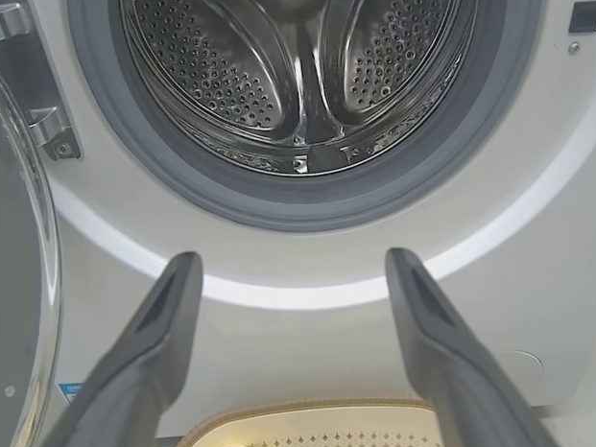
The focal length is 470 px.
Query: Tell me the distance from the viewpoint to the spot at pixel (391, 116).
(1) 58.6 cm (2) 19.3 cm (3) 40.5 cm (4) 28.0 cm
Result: 3
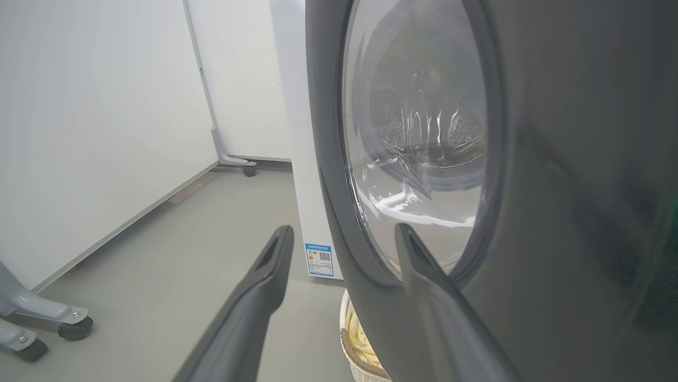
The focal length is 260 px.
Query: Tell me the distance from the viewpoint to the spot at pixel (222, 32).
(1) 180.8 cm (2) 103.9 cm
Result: 2
